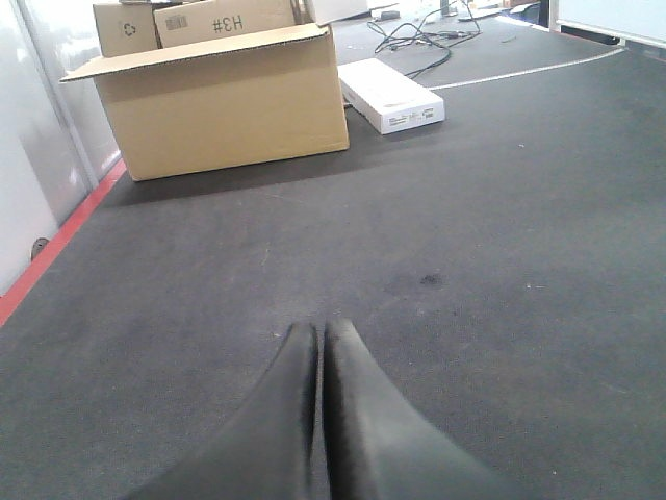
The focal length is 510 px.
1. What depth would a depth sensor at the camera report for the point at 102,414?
49.6 cm
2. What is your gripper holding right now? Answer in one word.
Nothing
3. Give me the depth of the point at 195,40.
95.9 cm
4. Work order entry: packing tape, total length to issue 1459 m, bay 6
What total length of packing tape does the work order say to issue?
1459 m
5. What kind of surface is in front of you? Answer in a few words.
A dark, flat floor or mat
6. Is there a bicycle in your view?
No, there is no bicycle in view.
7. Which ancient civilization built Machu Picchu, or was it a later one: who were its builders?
Machu Picchu was built by the Inca in the 15th century.
